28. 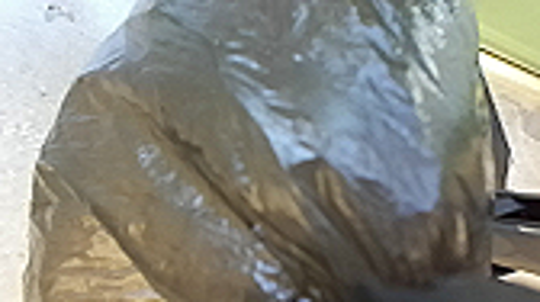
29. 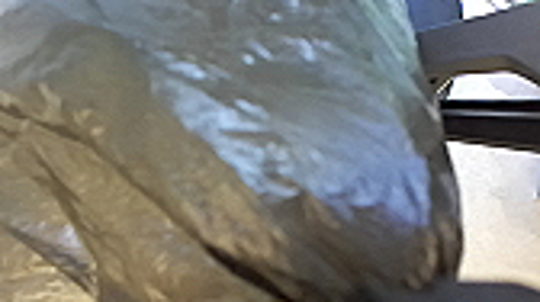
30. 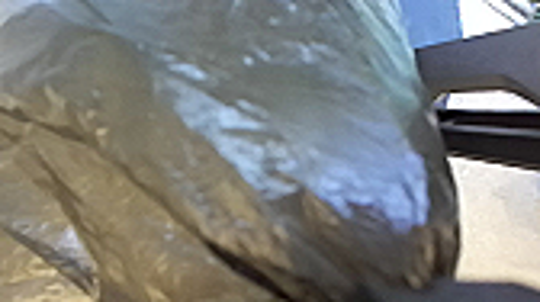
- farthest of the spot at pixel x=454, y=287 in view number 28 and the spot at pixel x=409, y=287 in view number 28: spot at pixel x=409, y=287 in view number 28
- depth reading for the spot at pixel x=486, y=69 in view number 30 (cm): 18
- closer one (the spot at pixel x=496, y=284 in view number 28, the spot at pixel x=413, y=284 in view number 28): spot at pixel x=496, y=284 in view number 28
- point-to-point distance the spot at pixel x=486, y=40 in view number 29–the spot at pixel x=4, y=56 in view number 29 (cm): 26
